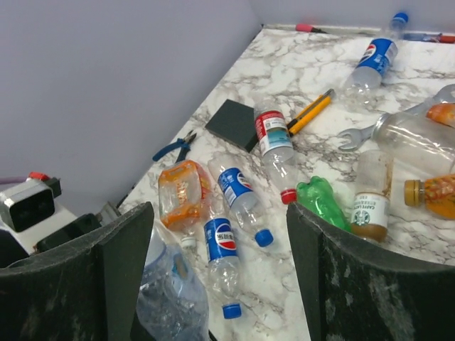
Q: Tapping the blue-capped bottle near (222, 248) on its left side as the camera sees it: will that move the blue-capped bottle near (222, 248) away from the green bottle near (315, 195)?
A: No.
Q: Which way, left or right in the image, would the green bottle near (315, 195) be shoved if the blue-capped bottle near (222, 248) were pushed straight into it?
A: Right.
